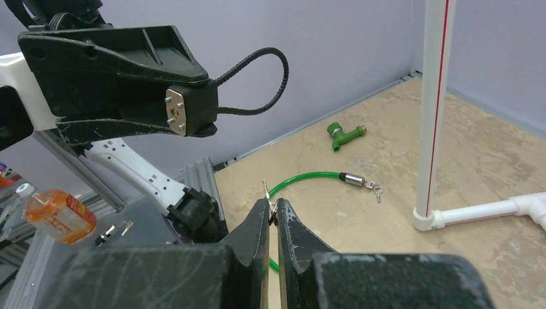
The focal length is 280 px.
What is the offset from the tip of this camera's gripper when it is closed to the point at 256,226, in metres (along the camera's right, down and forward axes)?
(-0.006, -0.002, -0.049)

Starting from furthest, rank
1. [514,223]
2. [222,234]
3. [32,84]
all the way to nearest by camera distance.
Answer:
[222,234] → [514,223] → [32,84]

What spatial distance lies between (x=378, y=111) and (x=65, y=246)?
0.968 meters

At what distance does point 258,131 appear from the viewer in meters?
0.889

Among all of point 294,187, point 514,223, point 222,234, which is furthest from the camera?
point 294,187

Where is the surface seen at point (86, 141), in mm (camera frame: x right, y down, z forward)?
(-153, -13, 221)

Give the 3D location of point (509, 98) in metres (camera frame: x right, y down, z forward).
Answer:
(0.553, -0.144, 0.660)

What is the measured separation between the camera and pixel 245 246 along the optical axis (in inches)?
3.17

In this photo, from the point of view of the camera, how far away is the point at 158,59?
19.6cm

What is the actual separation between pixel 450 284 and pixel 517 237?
598 millimetres

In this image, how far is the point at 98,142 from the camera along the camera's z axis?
51.7 cm

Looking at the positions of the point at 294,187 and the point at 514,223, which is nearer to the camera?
the point at 514,223

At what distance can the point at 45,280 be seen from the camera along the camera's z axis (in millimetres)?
707

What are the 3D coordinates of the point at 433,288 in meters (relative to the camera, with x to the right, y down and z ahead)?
(0.017, 0.014, 0.031)

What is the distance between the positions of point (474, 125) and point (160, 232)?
2.707ft

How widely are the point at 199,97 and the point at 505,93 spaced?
0.779 m

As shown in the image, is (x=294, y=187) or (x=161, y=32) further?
(x=294, y=187)

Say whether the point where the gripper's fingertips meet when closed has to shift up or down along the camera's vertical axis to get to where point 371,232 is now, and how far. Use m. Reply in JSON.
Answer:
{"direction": "down", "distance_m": 0.122}

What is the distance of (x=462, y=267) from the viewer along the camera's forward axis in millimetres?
33

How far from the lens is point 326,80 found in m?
0.865

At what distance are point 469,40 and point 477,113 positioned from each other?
184 millimetres

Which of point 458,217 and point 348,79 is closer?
point 458,217

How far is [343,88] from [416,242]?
0.546 meters

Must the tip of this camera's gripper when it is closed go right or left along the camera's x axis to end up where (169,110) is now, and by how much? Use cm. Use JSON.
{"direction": "left", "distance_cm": 7.0}

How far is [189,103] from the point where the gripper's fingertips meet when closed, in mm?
87

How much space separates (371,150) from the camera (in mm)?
712

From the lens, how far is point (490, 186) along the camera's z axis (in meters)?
0.548
